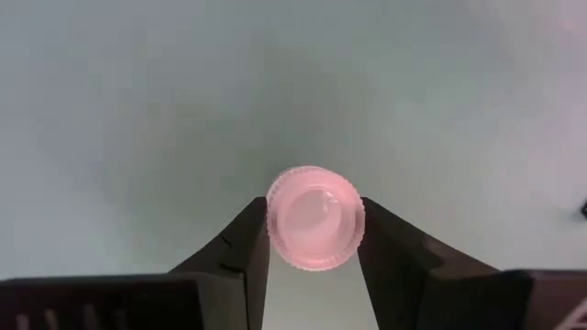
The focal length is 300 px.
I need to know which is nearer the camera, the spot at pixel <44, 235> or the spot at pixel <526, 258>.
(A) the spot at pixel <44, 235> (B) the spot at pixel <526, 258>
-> A
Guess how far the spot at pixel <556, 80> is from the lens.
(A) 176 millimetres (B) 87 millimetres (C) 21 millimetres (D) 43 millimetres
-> A
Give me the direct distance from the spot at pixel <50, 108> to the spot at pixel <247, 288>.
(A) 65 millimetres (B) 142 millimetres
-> B
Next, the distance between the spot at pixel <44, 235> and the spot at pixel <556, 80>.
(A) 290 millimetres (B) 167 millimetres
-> A
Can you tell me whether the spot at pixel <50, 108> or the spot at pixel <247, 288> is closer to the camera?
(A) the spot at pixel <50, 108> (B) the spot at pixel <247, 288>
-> B
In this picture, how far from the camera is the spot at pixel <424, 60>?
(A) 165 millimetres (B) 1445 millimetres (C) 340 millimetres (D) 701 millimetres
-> A
